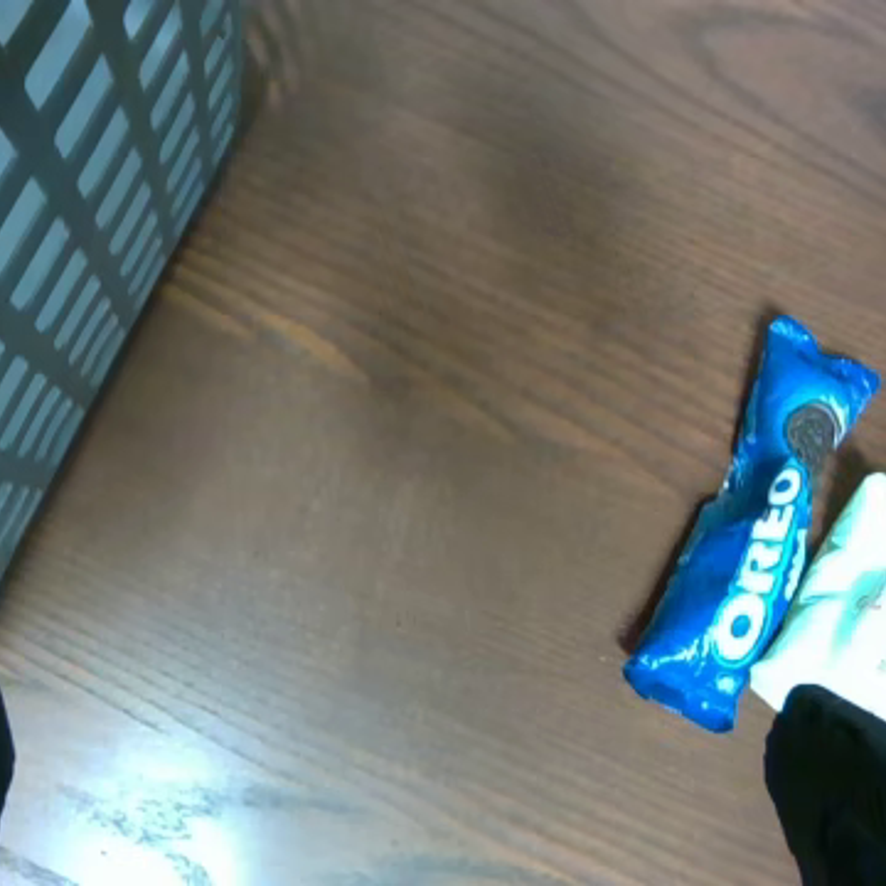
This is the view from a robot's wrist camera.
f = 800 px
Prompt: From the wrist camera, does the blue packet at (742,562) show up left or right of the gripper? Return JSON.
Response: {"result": "right"}

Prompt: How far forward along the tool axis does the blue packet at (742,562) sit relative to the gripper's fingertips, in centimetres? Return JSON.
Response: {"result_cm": 21.6}

